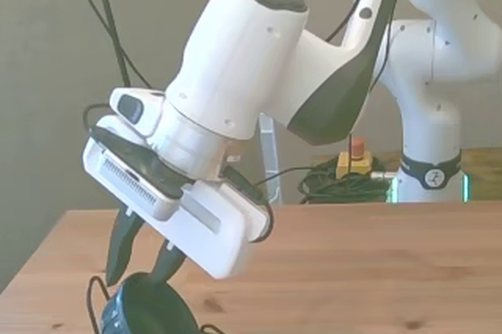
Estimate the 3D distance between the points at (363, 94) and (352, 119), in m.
0.027
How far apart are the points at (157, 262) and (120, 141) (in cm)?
12.3
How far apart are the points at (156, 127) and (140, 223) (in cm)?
12.5
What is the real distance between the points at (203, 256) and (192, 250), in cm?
1.3
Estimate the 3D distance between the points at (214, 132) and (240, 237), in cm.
9.6
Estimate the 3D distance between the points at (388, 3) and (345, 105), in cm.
13.6
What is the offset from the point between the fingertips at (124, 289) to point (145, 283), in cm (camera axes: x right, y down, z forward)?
3.0, -0.8, -2.8
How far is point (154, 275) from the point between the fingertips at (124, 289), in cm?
5.7
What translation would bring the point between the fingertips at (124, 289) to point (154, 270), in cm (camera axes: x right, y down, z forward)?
4.2, -2.1, -3.6
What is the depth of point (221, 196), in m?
0.560
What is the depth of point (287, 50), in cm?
52.4
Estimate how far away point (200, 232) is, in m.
0.577
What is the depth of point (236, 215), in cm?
55.7
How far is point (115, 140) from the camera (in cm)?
60.0
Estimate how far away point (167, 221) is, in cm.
58.9
